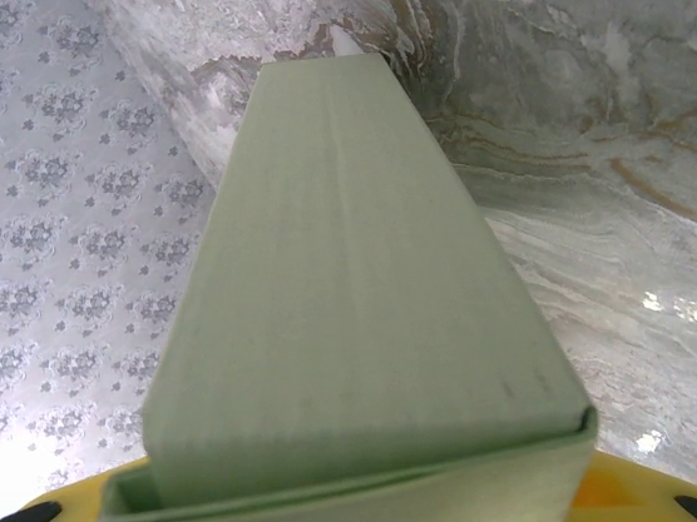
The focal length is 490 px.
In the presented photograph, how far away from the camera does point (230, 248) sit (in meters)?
0.078

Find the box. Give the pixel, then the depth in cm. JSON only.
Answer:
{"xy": [359, 284], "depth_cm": 6.9}

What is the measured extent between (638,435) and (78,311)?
683mm

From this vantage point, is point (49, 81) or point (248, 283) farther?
point (49, 81)

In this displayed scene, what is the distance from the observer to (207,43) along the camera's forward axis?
304mm

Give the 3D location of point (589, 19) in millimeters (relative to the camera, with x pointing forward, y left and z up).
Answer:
(96, -49, 49)

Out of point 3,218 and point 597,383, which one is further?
point 3,218

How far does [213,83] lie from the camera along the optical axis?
35.0 centimetres

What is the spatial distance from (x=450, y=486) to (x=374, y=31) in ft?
0.478

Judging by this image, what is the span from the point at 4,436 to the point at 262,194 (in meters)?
0.754

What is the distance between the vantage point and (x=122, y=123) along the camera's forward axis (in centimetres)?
65.8

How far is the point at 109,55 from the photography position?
2.101 feet

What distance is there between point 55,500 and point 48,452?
2.468ft

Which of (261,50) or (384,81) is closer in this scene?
(384,81)

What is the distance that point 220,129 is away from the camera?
1.393 ft

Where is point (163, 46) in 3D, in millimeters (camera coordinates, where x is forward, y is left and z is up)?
(405, 153, 177)

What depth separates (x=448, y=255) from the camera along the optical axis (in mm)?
73

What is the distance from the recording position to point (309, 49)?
20.2 centimetres
